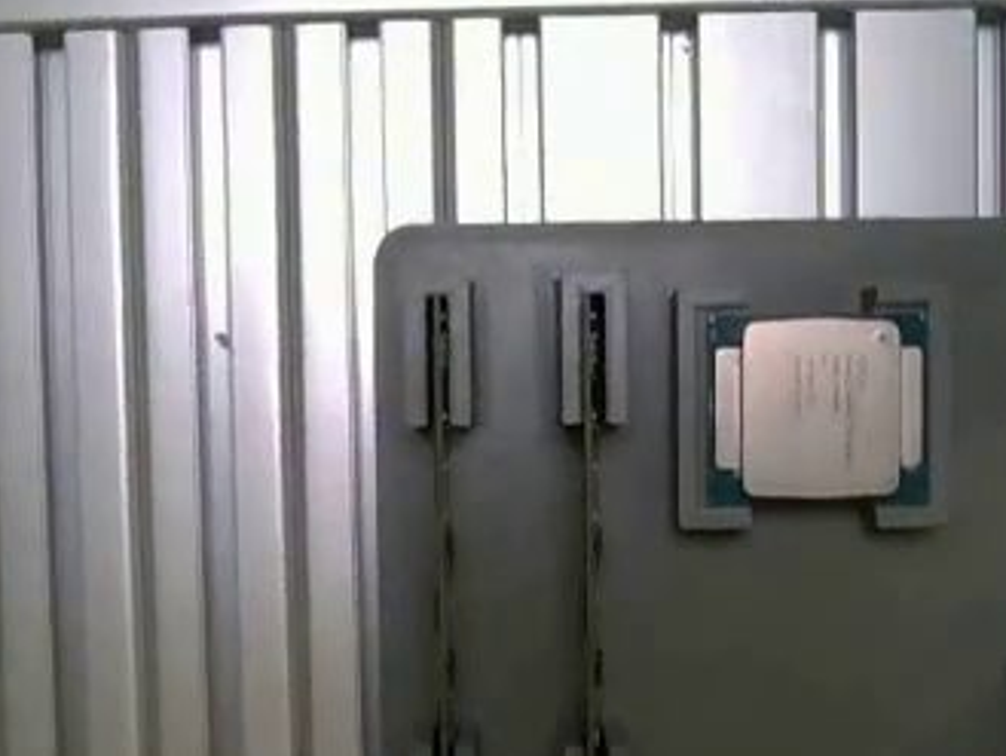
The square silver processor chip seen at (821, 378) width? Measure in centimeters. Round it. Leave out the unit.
4
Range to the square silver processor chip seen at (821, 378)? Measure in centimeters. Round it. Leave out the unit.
28
